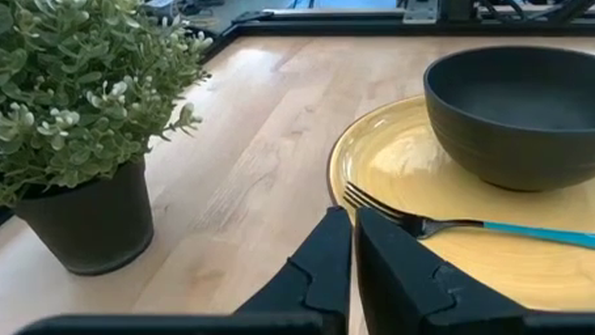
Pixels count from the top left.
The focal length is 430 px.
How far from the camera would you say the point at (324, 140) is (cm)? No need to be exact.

41 centimeters.

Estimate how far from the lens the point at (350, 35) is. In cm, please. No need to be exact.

66 centimeters.

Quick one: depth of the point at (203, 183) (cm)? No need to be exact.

37 centimeters.

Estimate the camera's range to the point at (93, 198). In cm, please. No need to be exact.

25 centimeters.

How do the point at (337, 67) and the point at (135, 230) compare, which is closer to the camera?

The point at (135, 230).

